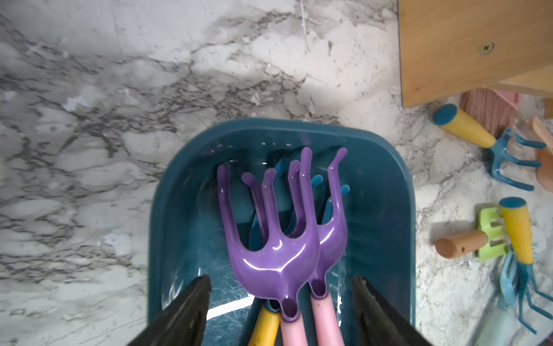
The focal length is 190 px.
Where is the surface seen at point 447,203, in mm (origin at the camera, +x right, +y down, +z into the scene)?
(223, 34, 256)

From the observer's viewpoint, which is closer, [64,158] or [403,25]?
[64,158]

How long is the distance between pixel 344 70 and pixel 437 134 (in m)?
0.153

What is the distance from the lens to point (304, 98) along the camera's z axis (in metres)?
0.183

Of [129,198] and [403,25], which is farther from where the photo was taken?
[403,25]

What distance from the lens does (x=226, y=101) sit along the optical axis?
0.519 feet

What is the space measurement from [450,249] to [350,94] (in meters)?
0.203

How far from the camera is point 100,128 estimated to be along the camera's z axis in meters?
0.130

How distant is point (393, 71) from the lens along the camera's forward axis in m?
0.221

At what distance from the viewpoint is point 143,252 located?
13.9 centimetres

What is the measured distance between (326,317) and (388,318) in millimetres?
92

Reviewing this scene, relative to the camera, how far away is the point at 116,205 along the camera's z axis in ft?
0.436

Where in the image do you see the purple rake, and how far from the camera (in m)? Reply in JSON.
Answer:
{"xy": [275, 257], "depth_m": 0.130}

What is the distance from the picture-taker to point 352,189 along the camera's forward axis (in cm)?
18.1

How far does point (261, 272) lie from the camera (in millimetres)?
128

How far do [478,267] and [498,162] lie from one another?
14.7 centimetres

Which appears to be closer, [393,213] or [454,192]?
[393,213]

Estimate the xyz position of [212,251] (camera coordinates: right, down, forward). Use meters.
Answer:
(-0.052, 0.055, 0.152)
